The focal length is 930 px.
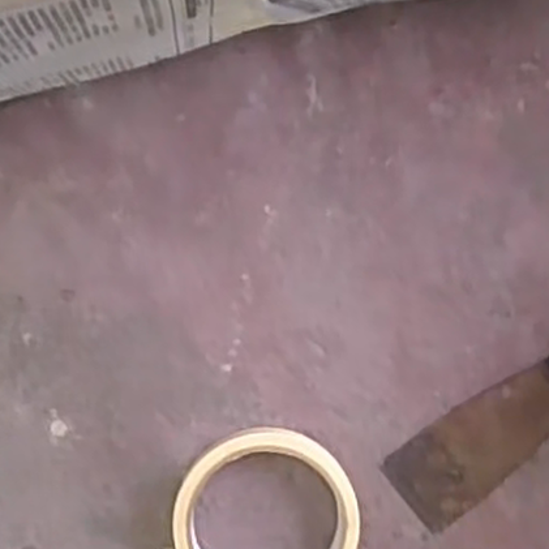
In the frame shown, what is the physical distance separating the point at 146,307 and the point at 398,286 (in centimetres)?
13.0

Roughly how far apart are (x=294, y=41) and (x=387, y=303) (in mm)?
141

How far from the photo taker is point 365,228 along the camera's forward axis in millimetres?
482

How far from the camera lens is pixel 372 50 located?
0.48 m

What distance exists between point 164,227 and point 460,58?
173 millimetres

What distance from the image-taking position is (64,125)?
0.48 metres

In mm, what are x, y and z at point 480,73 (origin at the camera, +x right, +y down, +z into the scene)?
(104, -101, 481)

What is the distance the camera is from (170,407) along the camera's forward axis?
47.5cm

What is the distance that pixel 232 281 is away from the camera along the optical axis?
48.0 centimetres

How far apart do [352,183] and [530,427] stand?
157mm

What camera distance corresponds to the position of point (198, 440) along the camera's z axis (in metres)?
0.47

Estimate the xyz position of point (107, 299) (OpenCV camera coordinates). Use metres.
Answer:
(-0.085, 0.013, 0.477)

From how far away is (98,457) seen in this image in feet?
1.56

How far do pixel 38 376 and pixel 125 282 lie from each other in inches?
2.59

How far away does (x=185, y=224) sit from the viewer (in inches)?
18.89

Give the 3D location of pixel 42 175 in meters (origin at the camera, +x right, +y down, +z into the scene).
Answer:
(-0.117, -0.050, 0.477)

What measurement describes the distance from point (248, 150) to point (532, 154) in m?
0.14

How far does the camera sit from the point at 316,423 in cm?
48.0
